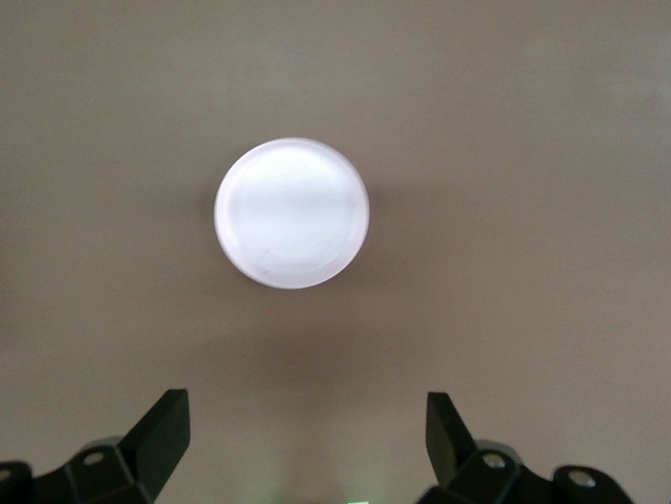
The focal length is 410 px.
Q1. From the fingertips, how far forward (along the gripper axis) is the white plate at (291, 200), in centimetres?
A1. 35.4 centimetres.

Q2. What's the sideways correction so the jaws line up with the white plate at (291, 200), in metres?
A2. Left by 0.043 metres.

